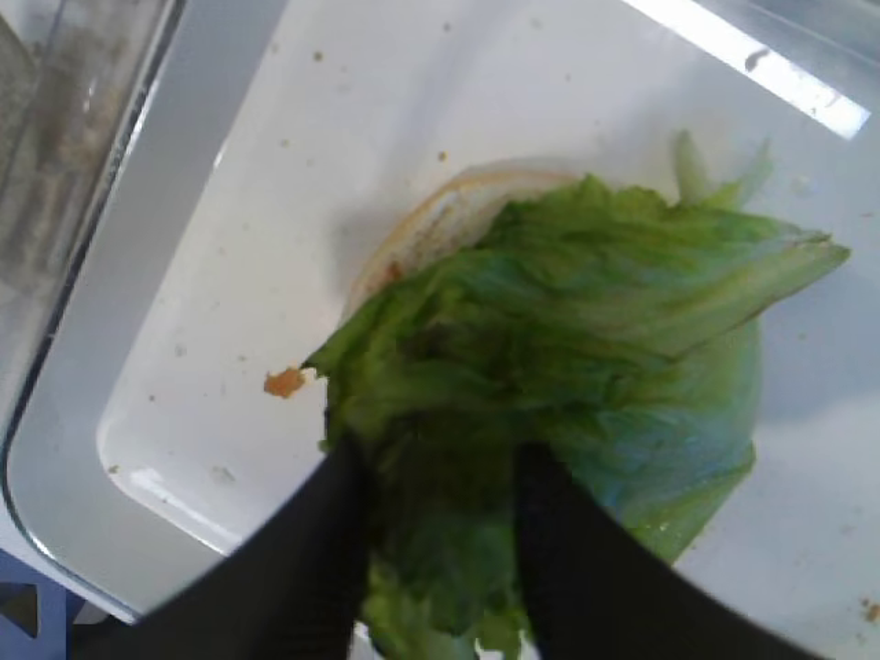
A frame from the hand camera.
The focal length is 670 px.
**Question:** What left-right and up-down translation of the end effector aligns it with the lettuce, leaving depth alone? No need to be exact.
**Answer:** Move the gripper 3 centimetres right and 2 centimetres up.

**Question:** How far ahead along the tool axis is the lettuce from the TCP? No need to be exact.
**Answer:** 2 centimetres in the pointing direction.

